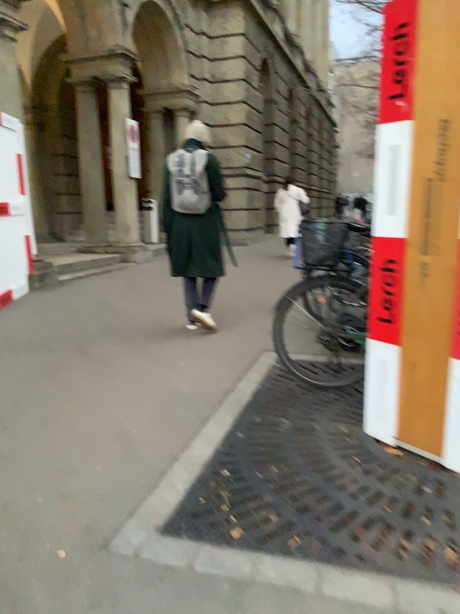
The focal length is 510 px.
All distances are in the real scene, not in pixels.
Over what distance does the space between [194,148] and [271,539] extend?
130 inches

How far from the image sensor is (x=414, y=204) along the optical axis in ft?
7.24

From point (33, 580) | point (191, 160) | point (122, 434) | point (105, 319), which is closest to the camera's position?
point (33, 580)

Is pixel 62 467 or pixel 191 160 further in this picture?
pixel 191 160

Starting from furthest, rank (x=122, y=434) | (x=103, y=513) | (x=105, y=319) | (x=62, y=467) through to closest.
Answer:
(x=105, y=319) → (x=122, y=434) → (x=62, y=467) → (x=103, y=513)

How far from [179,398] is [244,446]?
70 cm

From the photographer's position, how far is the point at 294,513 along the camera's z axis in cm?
195

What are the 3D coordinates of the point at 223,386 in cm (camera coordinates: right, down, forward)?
(-4, 55, 324)

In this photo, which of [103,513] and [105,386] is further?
[105,386]

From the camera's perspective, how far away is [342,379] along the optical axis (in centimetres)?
337

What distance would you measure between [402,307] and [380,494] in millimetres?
818

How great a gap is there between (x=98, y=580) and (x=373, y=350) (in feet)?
5.01

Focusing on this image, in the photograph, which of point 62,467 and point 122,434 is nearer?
point 62,467

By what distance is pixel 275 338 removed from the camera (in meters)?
3.17

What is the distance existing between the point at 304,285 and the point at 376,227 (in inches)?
34.3

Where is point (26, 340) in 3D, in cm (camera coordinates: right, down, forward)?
(-168, 33, 423)

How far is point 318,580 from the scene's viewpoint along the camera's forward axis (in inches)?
62.6

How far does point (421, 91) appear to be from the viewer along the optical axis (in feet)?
6.97

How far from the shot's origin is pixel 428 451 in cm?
232

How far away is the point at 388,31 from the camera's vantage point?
7.27ft

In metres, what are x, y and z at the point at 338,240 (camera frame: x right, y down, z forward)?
(0.65, -0.36, 3.04)

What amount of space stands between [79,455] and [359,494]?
4.15ft

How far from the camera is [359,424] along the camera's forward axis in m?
2.68
